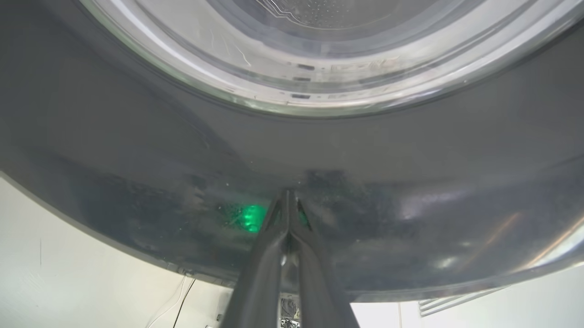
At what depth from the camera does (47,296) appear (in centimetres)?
41.1

